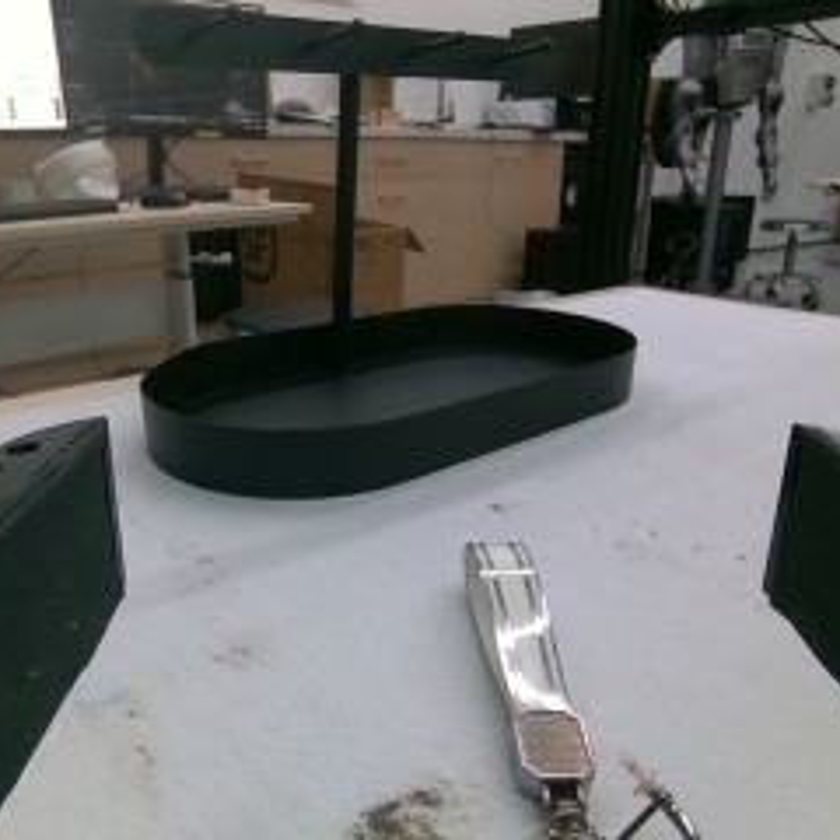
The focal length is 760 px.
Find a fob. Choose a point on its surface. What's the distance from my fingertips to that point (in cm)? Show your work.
Where the fingertips would meet: pixel (432, 470), depth: about 11.4 cm
Fob: pixel (526, 666), depth: about 19.2 cm
Forward = object depth - fingertip depth = 19.2 - 11.4 = 7.8 cm
Right of the fingertips: about 3.1 cm
Down from the fingertips: about 5.5 cm
Total distance = sqrt(forward^2 + right^2 + down^2) = sqrt(7.8^2 + 3.1^2 + 5.5^2) = 10.0 cm
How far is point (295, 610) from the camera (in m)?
0.234
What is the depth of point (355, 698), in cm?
19.7
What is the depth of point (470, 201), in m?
3.205
